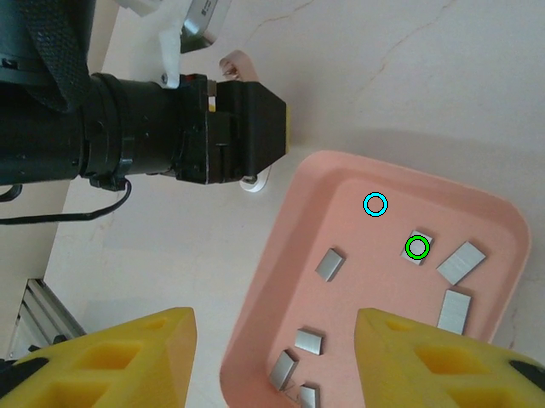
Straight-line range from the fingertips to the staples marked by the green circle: 13.4 cm.
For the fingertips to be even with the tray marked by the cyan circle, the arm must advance 13.1 cm.
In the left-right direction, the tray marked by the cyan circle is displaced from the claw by 6.7 cm right.
